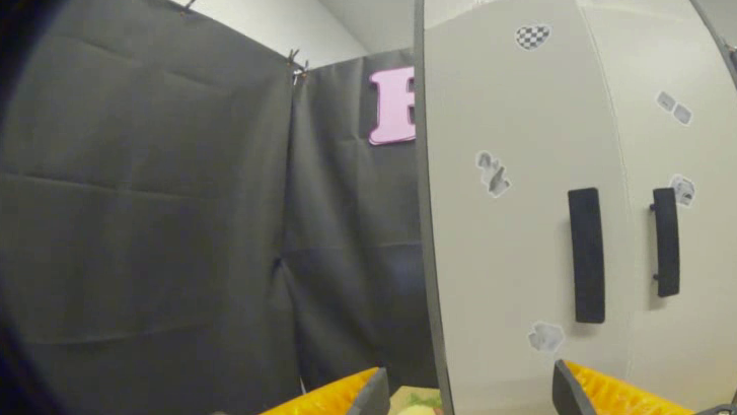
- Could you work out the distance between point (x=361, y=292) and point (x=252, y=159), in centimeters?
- Straight line: 66.7 cm.
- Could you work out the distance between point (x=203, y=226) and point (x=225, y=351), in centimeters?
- Straight line: 43.4 cm.
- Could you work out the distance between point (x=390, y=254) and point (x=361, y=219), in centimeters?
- Straight line: 16.9 cm.
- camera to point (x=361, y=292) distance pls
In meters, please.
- Somewhere near 1.078 m.
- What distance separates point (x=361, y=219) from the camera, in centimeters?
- 110.9 cm or so.
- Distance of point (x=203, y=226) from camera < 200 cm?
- yes
